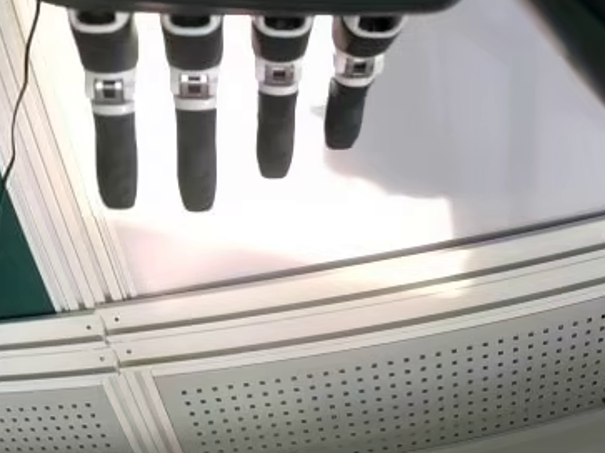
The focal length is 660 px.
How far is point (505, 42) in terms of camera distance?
67.6 cm

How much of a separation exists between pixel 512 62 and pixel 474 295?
0.31 m

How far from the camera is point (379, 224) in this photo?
2.549 ft

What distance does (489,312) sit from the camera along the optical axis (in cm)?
85.0

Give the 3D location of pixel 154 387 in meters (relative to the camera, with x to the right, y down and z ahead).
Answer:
(-0.199, 0.223, 0.866)

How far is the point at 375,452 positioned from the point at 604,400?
0.38 meters

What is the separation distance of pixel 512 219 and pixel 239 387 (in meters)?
0.42

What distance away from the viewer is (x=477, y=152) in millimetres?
742

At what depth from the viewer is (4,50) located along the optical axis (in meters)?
0.62

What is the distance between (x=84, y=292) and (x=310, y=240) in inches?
11.36

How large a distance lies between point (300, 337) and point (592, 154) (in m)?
0.43

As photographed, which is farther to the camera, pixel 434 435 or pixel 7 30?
pixel 434 435

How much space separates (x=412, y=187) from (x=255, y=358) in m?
0.30

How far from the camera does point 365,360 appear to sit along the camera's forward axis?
2.863 feet

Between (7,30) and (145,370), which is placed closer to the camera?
(7,30)

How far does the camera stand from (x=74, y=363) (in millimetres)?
834

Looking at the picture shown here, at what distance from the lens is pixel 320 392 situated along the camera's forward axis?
2.943 feet

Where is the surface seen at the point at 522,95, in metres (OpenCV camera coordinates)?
(0.252, -0.145, 0.711)

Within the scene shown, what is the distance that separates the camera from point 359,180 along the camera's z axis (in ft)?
2.44

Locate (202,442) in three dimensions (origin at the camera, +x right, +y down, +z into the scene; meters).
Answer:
(-0.144, 0.323, 0.936)

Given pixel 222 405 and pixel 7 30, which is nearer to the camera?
pixel 7 30
